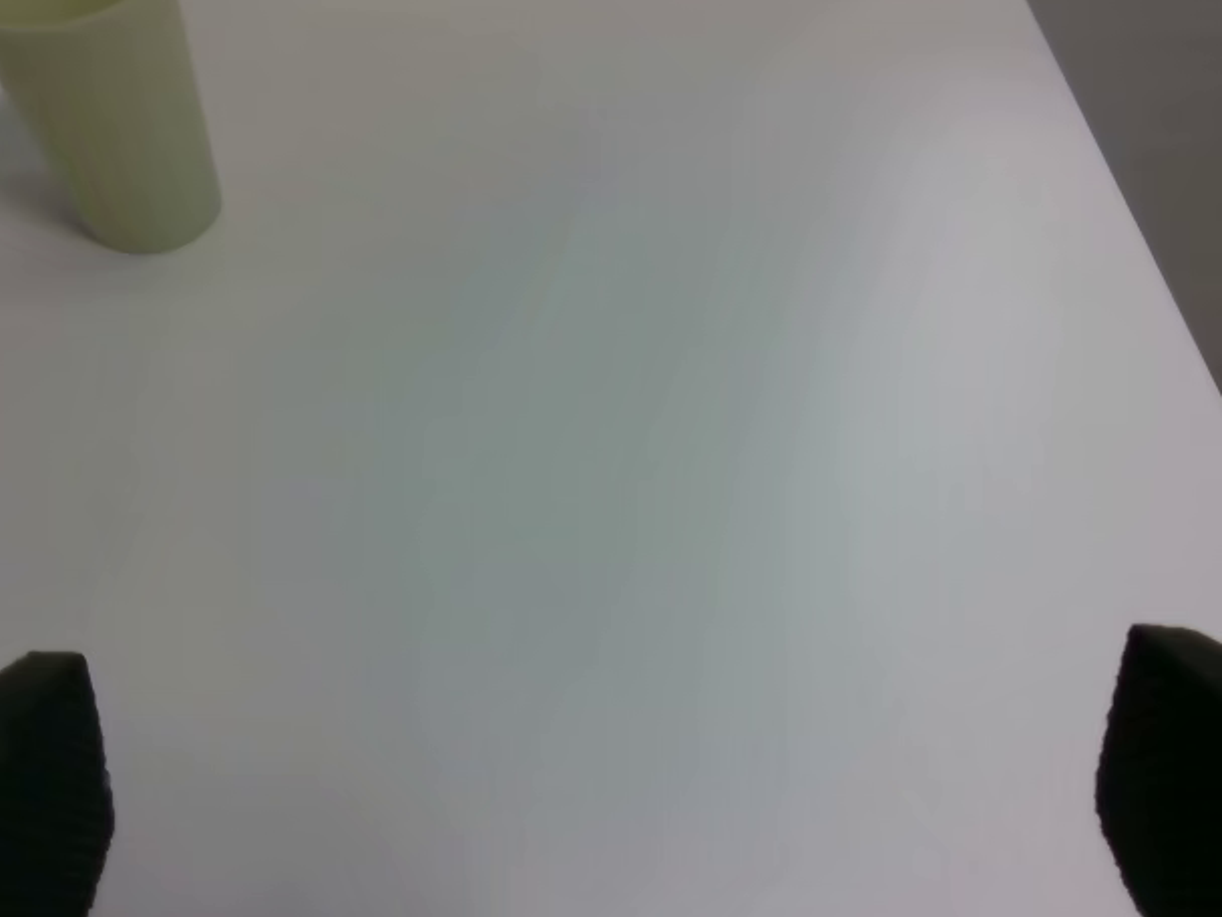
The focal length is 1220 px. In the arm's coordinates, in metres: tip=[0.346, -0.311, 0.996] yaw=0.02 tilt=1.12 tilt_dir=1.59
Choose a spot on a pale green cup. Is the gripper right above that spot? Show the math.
Pale green cup: pixel (85, 49)
Where the gripper would land: below the picture
Error right in the picture ≈ -0.132 m
Error up in the picture ≈ 0.250 m
Picture right, in the arm's axes = (cos(yaw), sin(yaw)) = (cos(0.02), sin(0.02)) = (1.000, 0.020)
Picture up, in the arm's axes = (-sin(yaw), cos(yaw)) = (-0.020, 1.000)
Move = error right · picture right + error up · picture up = -0.132 · (1.000, 0.020) + 0.250 · (-0.020, 1.000) = (-0.137, 0.247) m
Target = tip + move = (0.346, -0.311) + (-0.137, 0.247) = (0.209, -0.064) m
Length of the move = √((-0.137)² + 0.247²) = 0.282 m
Lined up (within 0.02 m)? 0.282 ≥ 0.02, so no
